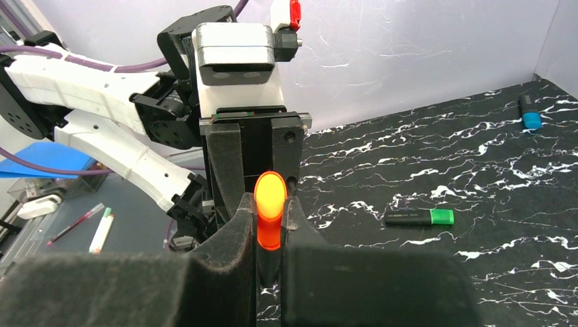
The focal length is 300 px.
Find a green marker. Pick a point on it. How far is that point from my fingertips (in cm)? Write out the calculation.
Where the fingertips would meet: at (273, 201), depth ≈ 14.9 cm
Green marker: at (430, 217), depth ≈ 48.6 cm
Ahead = object depth − fingertip depth = 48.6 − 14.9 = 33.7 cm
Right of the fingertips ≈ 24.0 cm
Down from the fingertips ≈ 6.7 cm
Distance = √(ahead² + right² + down²) = √(33.7² + 24.0² + 6.7²) = 41.9 cm
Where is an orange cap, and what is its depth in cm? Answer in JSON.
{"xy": [270, 185], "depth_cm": 13.2}
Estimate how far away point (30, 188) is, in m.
0.79
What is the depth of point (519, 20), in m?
0.63
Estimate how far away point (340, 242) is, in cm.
50.9
